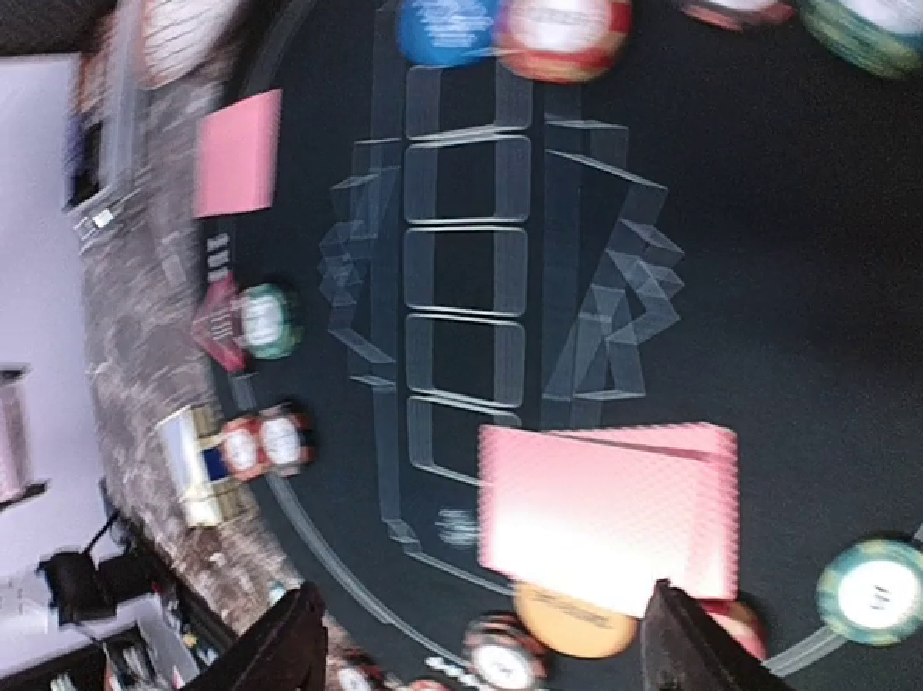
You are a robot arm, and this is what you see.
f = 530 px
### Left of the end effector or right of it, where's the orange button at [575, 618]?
right

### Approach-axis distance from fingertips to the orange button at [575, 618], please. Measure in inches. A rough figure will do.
3 inches

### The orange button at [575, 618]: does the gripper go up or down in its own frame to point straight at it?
down

